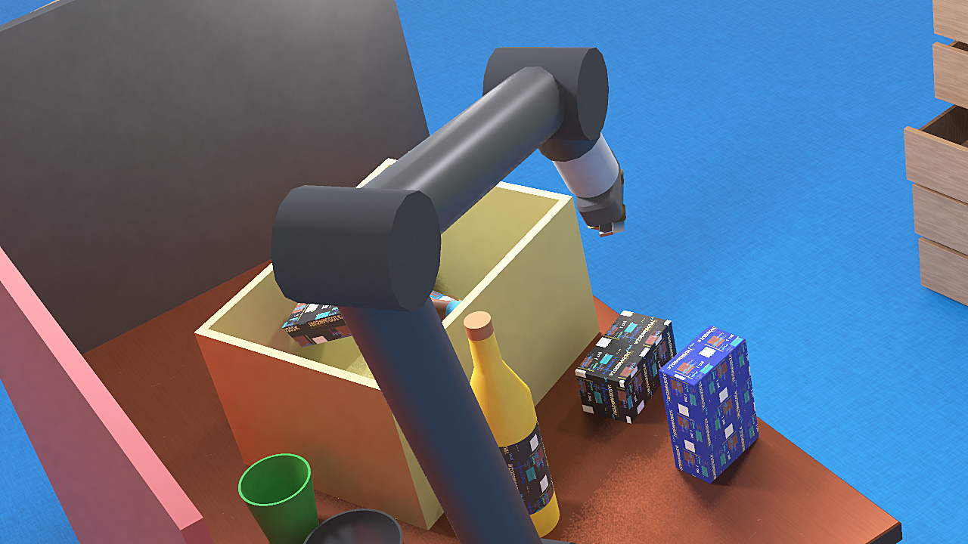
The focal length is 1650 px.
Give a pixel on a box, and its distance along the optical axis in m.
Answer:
[709,403], 1.879 m

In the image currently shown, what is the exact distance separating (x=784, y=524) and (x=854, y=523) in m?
0.08

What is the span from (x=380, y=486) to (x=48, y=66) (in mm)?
735

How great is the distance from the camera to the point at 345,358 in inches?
88.16

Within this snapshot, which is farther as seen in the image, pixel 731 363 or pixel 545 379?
pixel 545 379

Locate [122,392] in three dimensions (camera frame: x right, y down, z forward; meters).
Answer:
(-0.507, 0.169, 2.310)

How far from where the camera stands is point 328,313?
1979 millimetres

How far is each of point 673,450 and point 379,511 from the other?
0.35 metres

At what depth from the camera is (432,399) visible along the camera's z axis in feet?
4.48

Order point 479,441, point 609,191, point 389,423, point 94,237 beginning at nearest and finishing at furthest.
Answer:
point 479,441, point 609,191, point 389,423, point 94,237

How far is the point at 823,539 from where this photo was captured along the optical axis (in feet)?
6.00

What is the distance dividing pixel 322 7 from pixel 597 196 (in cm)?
77.3

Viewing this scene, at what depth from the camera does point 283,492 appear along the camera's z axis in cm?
201.0

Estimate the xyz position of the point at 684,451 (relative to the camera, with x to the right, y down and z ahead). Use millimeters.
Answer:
(235, 211, 1934)

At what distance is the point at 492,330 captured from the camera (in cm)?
177.9

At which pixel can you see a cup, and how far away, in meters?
(276, 488), 2.005 meters

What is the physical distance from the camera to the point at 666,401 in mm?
1903

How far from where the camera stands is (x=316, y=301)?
1279 mm

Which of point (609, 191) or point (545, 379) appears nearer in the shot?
point (609, 191)
